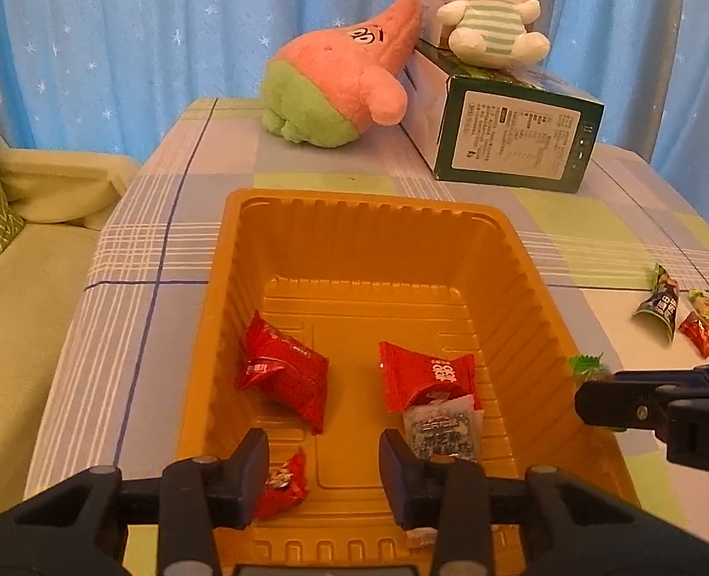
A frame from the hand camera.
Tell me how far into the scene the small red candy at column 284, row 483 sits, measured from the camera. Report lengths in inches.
That's 8.8 inches.
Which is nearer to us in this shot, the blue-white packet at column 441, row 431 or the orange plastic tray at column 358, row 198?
That's the blue-white packet.
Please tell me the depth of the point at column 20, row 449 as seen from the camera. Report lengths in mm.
576 millimeters, roughly.
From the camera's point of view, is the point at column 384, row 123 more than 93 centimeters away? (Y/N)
N
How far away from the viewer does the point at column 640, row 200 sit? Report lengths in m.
It's about 0.590 meters away.
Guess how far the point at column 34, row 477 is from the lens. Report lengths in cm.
Depth: 21.5 centimeters.
